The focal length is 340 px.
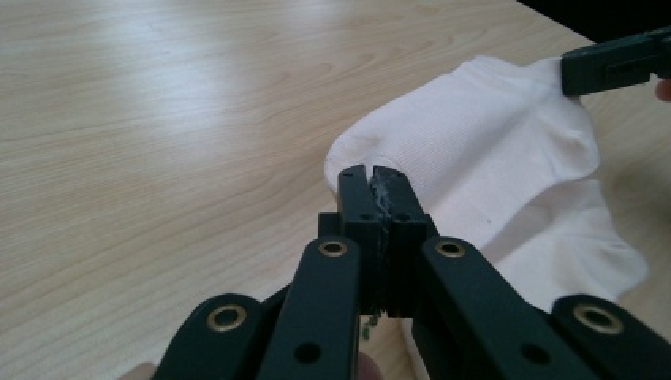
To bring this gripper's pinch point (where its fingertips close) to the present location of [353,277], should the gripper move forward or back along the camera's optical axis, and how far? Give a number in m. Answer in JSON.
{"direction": "back", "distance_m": 0.050}

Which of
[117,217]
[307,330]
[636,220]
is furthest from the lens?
[636,220]

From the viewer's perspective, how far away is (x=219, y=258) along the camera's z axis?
167mm

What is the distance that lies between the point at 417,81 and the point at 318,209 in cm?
17.6

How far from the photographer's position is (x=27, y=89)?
0.713 ft

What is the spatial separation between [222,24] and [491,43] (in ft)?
0.968

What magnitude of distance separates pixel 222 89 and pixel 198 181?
0.089m

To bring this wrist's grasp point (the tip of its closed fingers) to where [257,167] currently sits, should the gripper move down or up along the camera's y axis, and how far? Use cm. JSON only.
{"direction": "up", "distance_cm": 2.2}

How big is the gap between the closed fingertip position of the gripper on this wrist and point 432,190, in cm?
3.4

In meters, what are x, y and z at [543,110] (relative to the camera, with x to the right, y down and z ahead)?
(0.111, -0.043, 0.182)

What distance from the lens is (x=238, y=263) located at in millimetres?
168

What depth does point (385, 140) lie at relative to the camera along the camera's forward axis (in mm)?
125

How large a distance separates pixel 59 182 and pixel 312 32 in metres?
0.247

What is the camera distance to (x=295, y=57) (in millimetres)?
298

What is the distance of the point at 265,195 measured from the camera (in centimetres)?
19.7

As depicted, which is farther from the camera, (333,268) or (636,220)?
(636,220)

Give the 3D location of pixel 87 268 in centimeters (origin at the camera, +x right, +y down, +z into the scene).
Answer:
(-11.1, 3.5, 15.3)

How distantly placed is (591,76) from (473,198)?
0.117m

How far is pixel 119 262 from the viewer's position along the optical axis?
15.7 cm

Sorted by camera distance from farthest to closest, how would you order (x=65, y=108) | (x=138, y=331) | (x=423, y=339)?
(x=65, y=108) > (x=138, y=331) > (x=423, y=339)

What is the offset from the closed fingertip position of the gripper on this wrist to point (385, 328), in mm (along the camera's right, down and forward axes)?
(14, 57, 46)

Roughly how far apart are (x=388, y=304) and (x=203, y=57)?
260 millimetres

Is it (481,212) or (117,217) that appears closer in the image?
(481,212)

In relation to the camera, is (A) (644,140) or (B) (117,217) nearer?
(B) (117,217)

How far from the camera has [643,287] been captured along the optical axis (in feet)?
0.661

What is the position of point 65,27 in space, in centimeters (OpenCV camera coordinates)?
(-21.2, -12.7, 26.7)

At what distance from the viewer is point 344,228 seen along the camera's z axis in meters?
0.081
